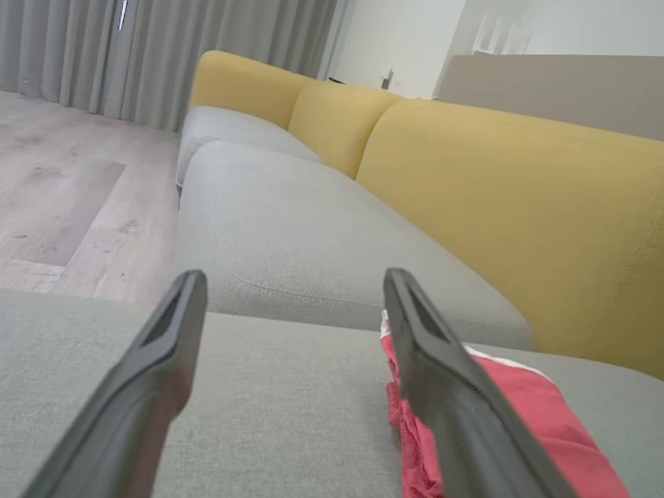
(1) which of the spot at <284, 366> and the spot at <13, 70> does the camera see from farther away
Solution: Checking the spot at <284, 366> against the spot at <13, 70>, the farther from the camera turns out to be the spot at <13, 70>.
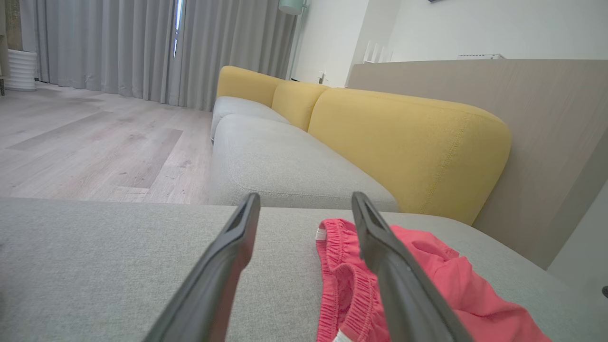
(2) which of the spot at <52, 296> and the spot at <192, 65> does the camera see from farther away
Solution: Checking the spot at <52, 296> against the spot at <192, 65>, the farther from the camera turns out to be the spot at <192, 65>.
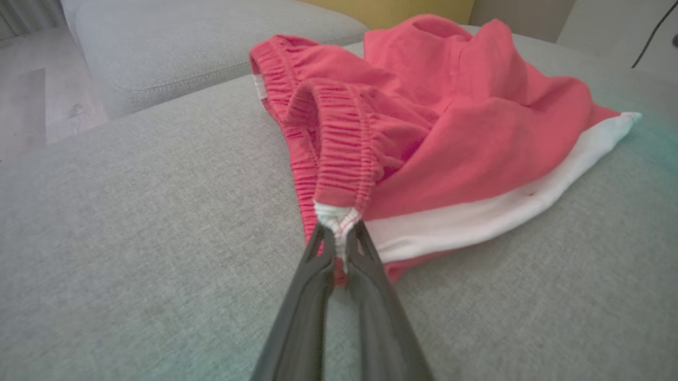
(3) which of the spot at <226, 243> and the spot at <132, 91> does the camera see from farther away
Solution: Checking the spot at <226, 243> against the spot at <132, 91>, the farther from the camera turns out to be the spot at <132, 91>.
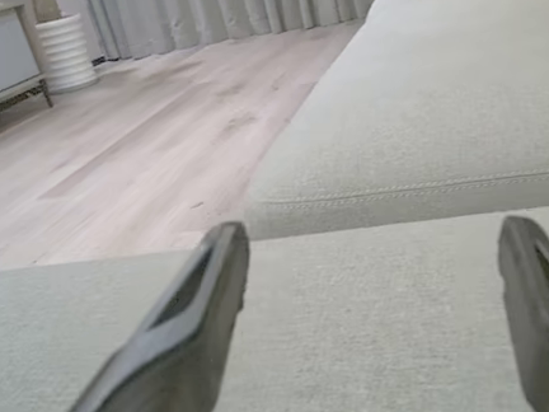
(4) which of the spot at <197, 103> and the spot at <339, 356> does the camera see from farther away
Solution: Checking the spot at <197, 103> against the spot at <339, 356>, the farther from the camera turns out to be the spot at <197, 103>.
